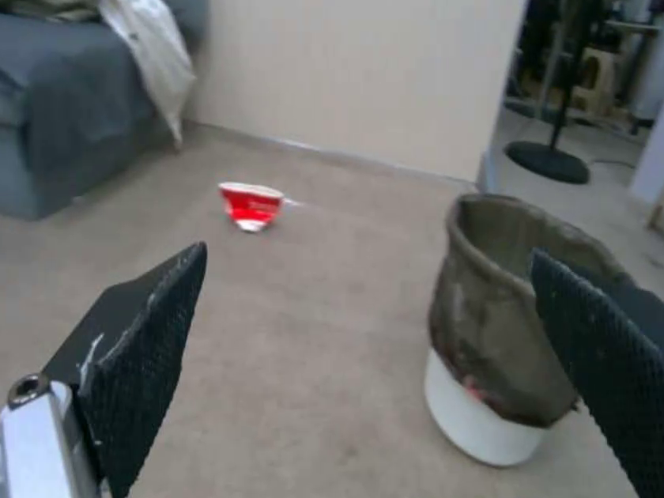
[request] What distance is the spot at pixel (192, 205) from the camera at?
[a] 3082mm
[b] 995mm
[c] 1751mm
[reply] b
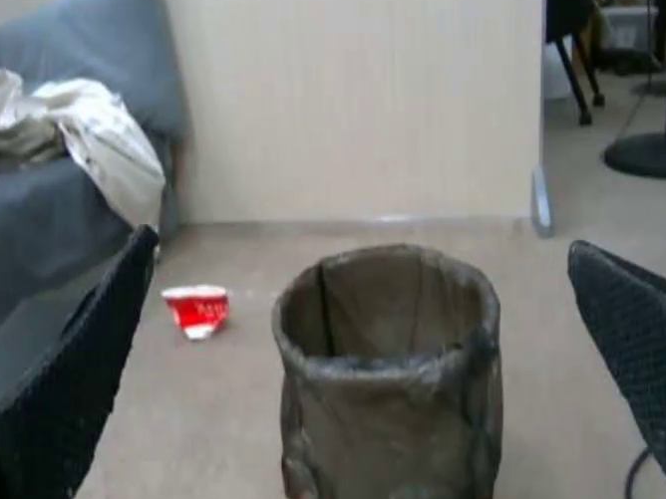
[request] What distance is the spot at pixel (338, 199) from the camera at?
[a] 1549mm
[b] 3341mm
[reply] a
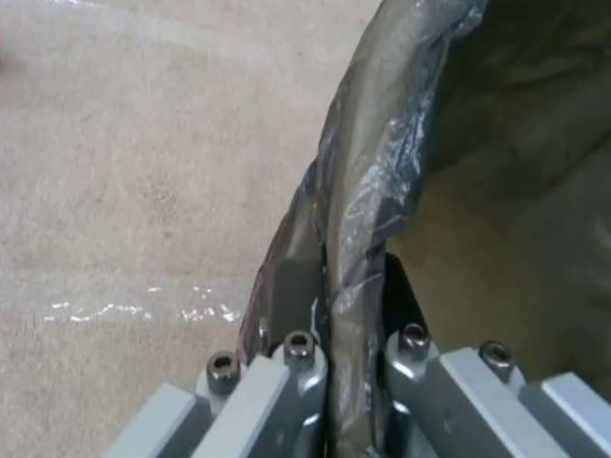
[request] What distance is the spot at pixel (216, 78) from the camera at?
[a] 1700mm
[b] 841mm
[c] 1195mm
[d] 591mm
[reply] d
